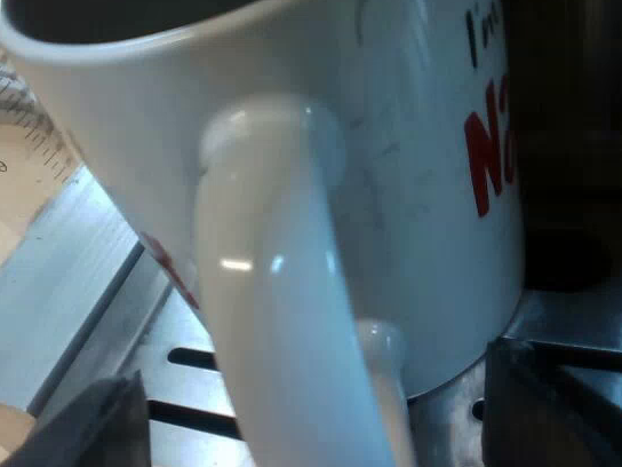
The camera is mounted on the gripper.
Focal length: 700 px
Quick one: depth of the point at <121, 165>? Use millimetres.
106 mm
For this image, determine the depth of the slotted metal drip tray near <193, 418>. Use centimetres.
16.4 cm
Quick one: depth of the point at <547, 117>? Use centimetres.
18.4 cm
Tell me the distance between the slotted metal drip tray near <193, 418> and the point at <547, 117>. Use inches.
4.6 in
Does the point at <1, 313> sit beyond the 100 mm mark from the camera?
yes
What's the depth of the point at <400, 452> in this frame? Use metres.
0.125 m
